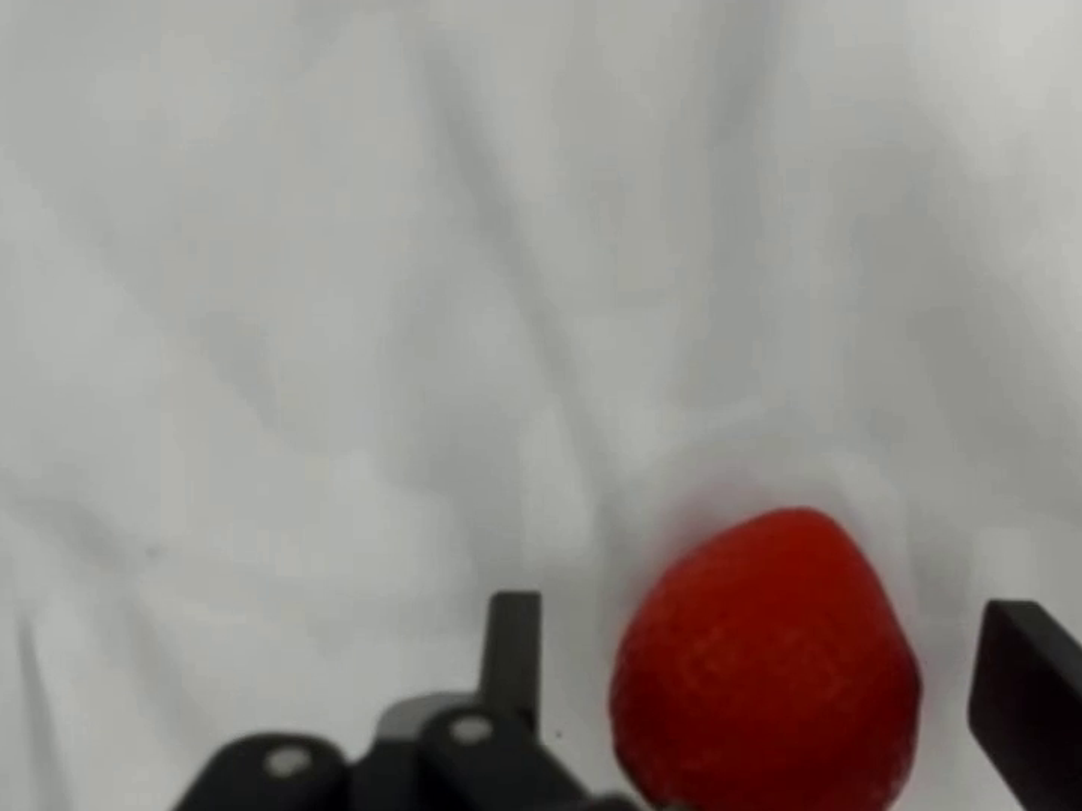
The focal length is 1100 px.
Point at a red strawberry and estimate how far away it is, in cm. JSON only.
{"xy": [767, 688], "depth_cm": 14.7}
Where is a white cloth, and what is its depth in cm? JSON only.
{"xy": [292, 317], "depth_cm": 17.2}
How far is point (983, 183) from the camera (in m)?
0.160
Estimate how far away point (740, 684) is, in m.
0.147
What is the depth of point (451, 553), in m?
0.182
